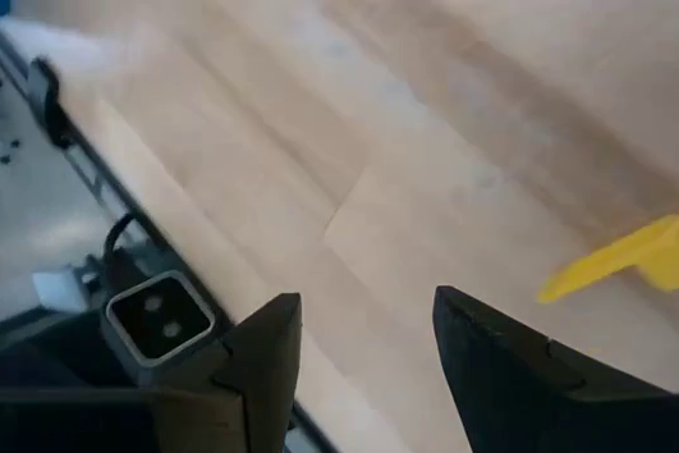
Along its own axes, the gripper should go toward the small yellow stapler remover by 2.5 inches to the right and 0.9 inches up.
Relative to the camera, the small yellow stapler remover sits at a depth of 3.4 inches.
